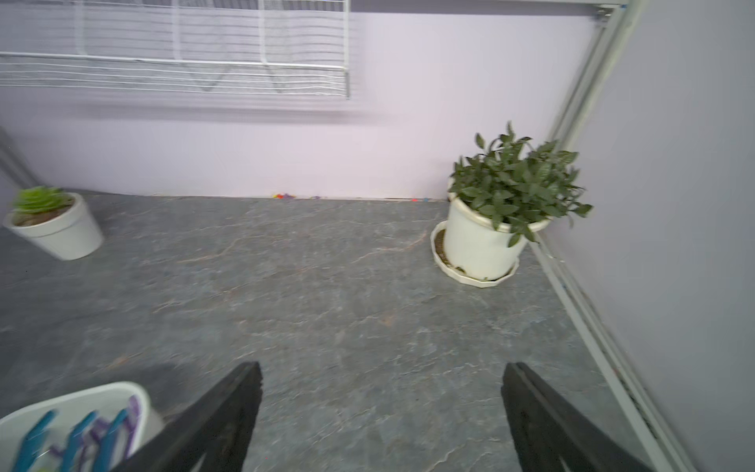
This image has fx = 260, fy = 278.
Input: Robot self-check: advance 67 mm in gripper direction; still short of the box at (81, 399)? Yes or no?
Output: Yes.
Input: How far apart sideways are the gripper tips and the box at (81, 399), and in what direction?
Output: Left: 332 mm.
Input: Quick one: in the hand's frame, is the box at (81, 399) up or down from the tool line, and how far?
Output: Down: 200 mm.
